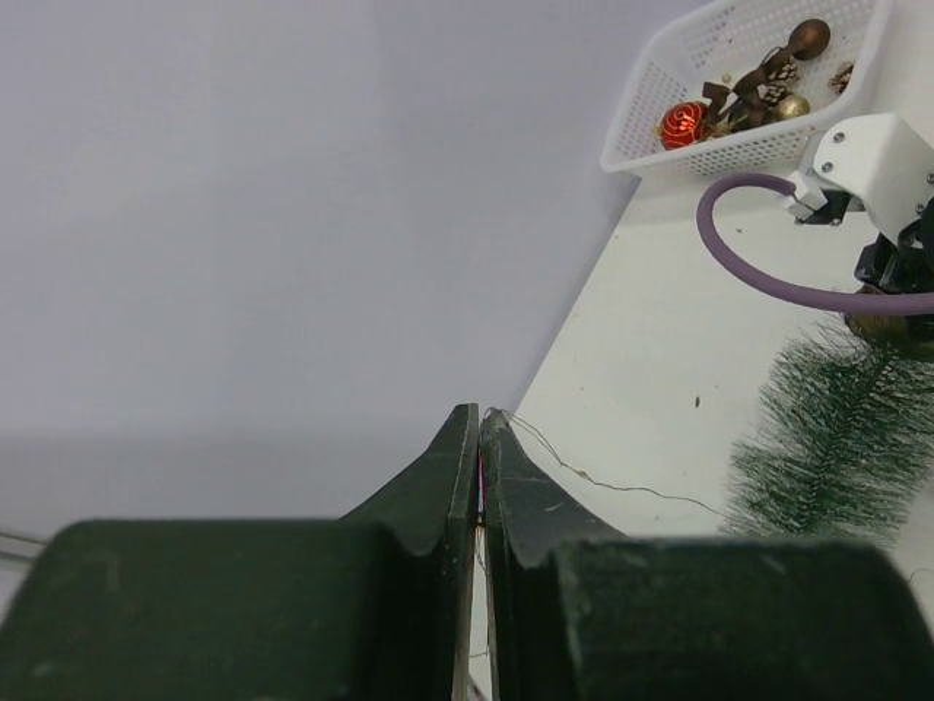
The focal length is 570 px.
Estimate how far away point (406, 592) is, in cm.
4.7
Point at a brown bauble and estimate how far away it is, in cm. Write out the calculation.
Position in the image: (809, 37)
Endpoints: (790, 40), (829, 40)
Apparent size = 829 - 790 = 39 px
True size ≈ 4.6 cm
Distance = focal length · true size / apparent size = 570 · 4.6 / 39 = 67.2 cm
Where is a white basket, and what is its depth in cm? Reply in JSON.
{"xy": [724, 37], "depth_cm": 82.1}
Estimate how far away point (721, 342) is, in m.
0.677
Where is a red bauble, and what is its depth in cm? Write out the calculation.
Position in the image: (682, 124)
Endpoints: (660, 126), (707, 126)
Apparent size = 707 - 660 = 47 px
True size ≈ 6.5 cm
Distance = focal length · true size / apparent size = 570 · 6.5 / 47 = 78.8 cm
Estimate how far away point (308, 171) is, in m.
0.681
